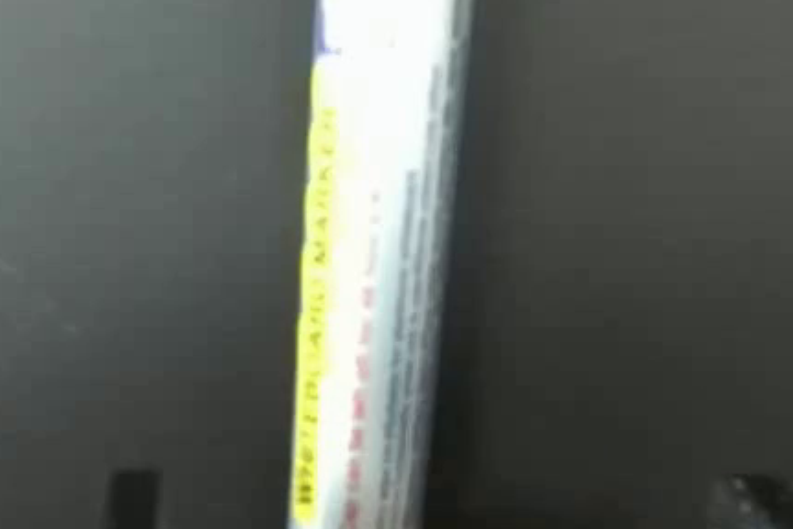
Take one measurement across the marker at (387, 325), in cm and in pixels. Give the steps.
Physical size ≈ 1.8 cm
Opposite edges: (300, 319), (438, 329)
Size in the image = √((438 − 300)² + (329 − 319)²) = 138 px
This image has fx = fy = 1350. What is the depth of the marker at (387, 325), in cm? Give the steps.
Depth = focal length × physical size / size in the image = 1350 × 1.8 / 138 = 17.6 cm
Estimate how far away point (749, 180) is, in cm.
17.7
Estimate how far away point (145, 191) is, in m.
0.186
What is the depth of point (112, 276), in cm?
19.0
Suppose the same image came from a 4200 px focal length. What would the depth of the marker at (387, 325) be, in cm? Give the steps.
Depth = focal length × physical size / size in the image = 4200 × 1.8 / 138 = 54.8 cm
